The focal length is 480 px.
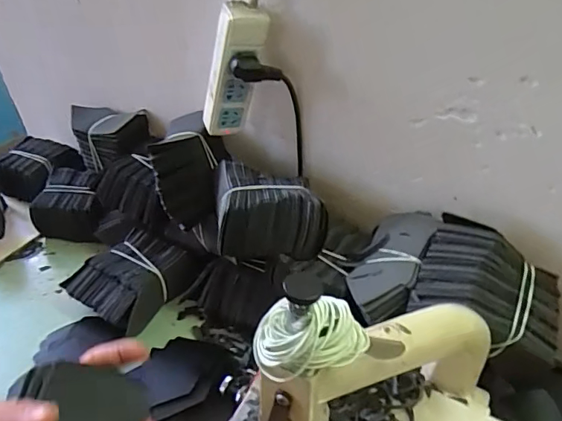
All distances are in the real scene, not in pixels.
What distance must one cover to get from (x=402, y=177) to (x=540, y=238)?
0.554ft

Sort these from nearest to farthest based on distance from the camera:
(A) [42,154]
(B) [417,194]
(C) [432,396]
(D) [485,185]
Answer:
(C) [432,396] < (D) [485,185] < (B) [417,194] < (A) [42,154]

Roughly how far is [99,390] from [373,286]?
30.1 cm

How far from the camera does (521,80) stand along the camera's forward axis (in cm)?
46.7

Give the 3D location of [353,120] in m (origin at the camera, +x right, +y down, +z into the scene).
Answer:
(0.089, -0.112, 0.598)

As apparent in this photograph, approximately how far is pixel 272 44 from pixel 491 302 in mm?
387

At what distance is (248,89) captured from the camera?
0.626 metres

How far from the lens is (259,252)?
0.602 meters

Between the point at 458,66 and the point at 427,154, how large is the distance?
112 mm

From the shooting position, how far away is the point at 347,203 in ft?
2.250

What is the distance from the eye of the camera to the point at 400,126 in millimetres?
569

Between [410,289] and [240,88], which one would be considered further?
[240,88]

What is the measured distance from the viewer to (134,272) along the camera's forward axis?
2.270ft

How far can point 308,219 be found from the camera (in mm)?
591

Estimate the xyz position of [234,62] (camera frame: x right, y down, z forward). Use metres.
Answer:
(-0.056, -0.177, 0.577)

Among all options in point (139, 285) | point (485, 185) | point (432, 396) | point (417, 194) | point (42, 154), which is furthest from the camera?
point (42, 154)

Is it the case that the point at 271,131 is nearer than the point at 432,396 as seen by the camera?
No

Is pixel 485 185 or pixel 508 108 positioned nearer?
pixel 508 108

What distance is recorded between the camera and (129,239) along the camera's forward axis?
0.740 meters

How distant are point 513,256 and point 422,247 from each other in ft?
0.304

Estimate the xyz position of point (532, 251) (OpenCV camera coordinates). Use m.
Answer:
(0.289, 0.047, 0.560)

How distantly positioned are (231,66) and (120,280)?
338 millimetres

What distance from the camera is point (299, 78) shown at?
1.990 ft
